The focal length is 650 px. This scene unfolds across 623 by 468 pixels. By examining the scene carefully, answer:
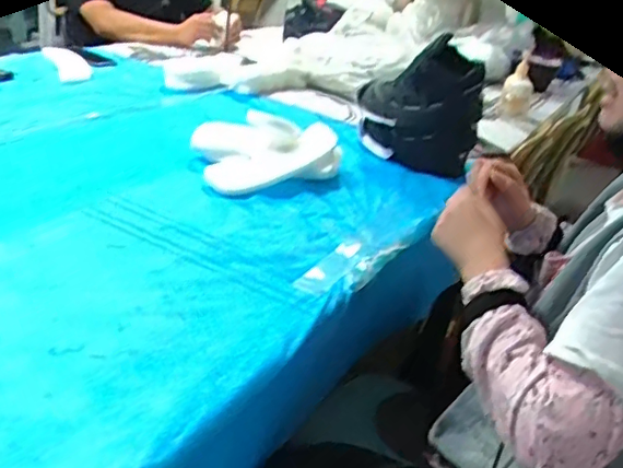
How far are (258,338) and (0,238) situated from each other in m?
0.379

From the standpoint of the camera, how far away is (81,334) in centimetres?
71.0

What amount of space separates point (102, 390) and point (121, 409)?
33 mm

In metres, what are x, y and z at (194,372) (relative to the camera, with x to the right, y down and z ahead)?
(-0.123, 0.144, 0.681)

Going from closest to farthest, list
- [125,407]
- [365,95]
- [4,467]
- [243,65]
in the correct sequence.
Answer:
[4,467] → [125,407] → [365,95] → [243,65]

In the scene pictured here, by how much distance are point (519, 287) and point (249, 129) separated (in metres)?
0.583

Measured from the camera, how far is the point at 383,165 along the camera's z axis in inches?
48.51

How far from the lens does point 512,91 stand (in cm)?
148.3

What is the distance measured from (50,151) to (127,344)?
23.29 inches

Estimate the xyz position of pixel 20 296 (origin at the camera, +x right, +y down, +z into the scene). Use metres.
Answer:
(-0.339, 0.073, 0.759)

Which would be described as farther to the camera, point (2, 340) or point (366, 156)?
point (366, 156)

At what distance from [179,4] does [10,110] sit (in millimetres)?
955

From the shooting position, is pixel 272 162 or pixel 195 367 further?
pixel 272 162

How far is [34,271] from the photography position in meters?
0.805

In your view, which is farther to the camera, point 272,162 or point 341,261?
point 272,162

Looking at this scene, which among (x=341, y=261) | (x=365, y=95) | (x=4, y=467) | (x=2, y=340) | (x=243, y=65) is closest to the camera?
(x=4, y=467)

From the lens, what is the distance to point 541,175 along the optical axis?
4.892 ft

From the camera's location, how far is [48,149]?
45.82 inches

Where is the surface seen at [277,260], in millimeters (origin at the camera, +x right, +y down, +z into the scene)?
(-48, 37, 910)

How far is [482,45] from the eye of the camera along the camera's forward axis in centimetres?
173.5

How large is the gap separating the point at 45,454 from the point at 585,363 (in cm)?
48.5

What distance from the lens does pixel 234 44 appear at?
79.18 inches

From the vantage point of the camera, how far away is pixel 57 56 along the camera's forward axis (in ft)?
5.259
